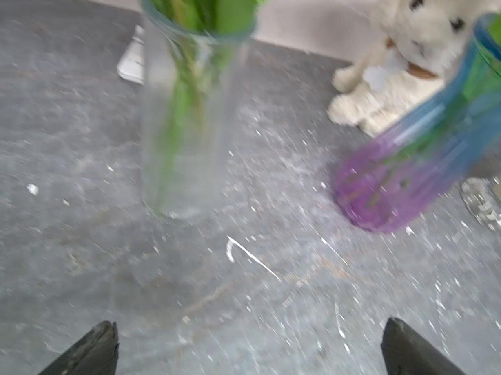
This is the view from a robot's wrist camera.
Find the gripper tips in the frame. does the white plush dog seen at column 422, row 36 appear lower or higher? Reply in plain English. In the frame, the white plush dog seen at column 422, row 36 appears higher than the gripper tips.
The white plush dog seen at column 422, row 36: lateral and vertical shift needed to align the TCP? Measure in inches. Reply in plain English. You'd go 8.0 inches right and 3.5 inches up.
